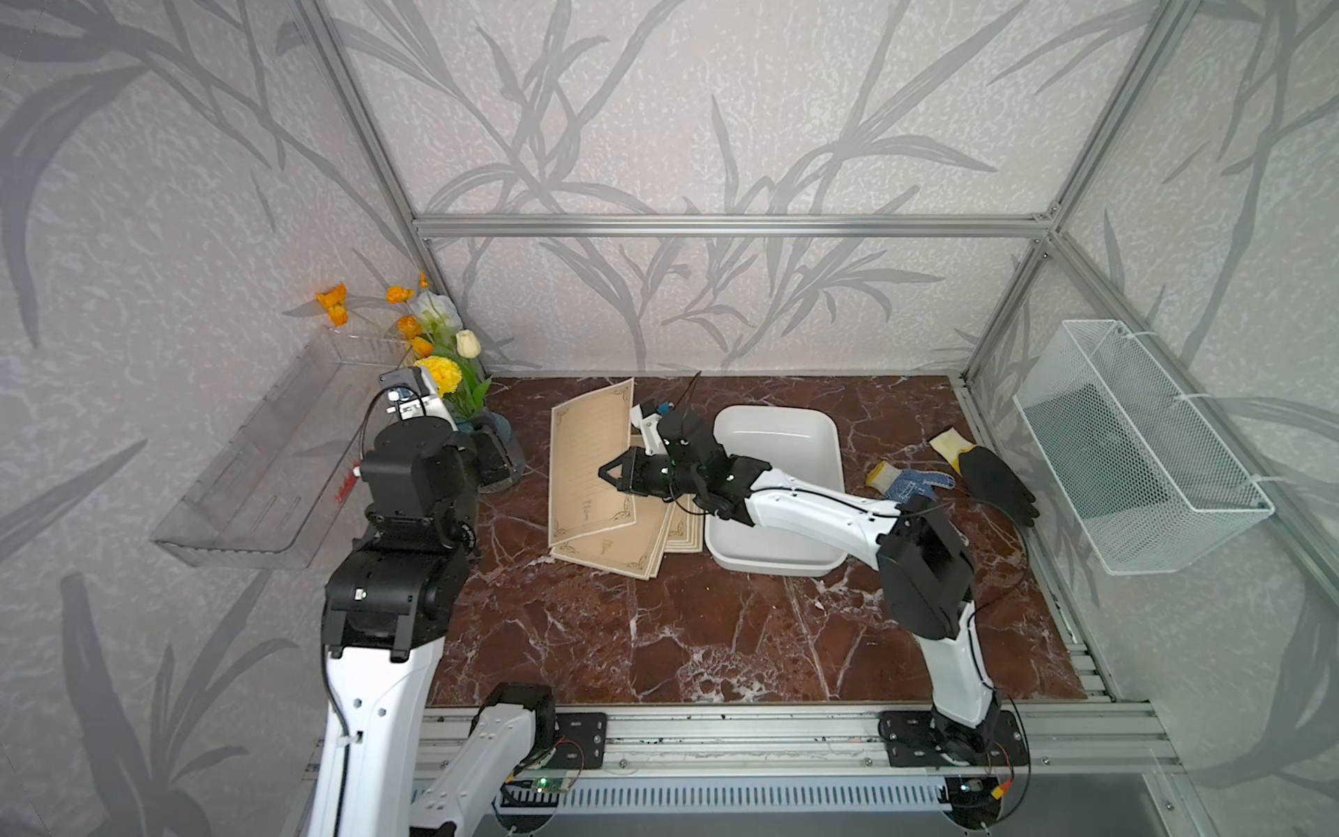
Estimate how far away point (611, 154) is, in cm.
88.2
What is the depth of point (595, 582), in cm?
91.0
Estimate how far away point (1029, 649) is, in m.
0.84
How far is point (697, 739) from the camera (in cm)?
76.5
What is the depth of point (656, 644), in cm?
84.7
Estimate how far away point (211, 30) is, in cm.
59.6
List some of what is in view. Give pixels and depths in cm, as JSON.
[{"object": "black yellow work glove", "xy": [1005, 497], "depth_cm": 100.6}, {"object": "aluminium cage frame", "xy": [1047, 229], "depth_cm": 95.7}, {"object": "right circuit board with wires", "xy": [974, 803], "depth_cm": 72.6}]
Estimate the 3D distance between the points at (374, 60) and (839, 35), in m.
0.69
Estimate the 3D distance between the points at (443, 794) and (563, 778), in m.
0.28
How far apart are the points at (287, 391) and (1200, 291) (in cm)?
125.8
